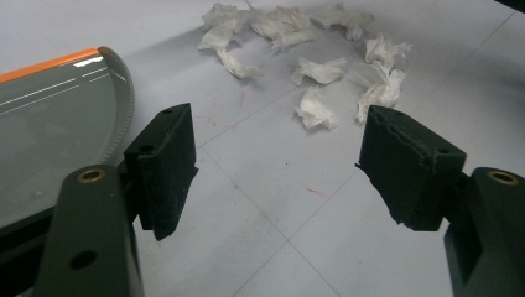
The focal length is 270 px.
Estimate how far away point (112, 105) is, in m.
0.209
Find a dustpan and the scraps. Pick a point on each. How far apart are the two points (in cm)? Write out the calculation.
Dustpan: pixel (56, 111), depth ≈ 19.9 cm
Scraps: pixel (322, 68), depth ≈ 26.3 cm
Difference in the image plane ≈ 21.8 cm
Depth difference = 26.3 − 19.9 = 6.4 cm
Total distance = √(difference in the image plane² + depth difference²) = √(21.8² + 6.4²) = 22.7 cm
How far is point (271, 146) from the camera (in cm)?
21.3
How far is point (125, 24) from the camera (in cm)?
27.1
